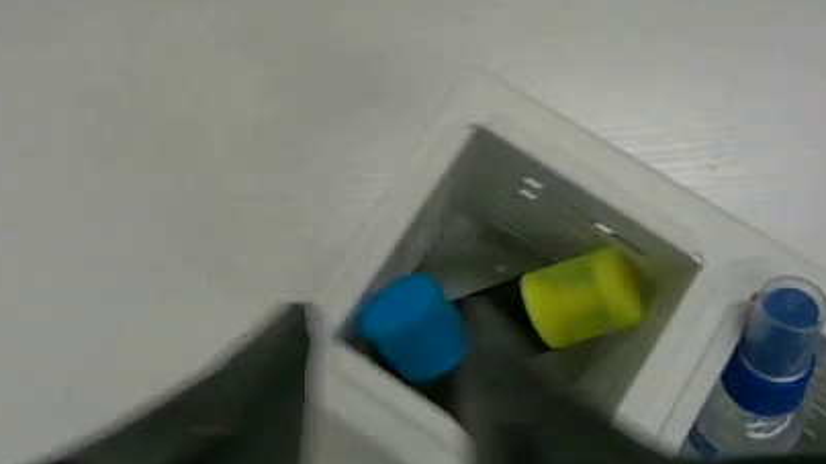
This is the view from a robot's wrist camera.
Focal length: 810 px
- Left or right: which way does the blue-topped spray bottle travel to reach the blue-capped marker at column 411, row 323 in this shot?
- left
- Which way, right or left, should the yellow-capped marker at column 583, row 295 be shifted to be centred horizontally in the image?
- left
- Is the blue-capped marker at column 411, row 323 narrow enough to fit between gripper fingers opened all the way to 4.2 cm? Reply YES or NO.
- YES
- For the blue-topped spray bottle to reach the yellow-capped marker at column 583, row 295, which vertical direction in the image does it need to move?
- up
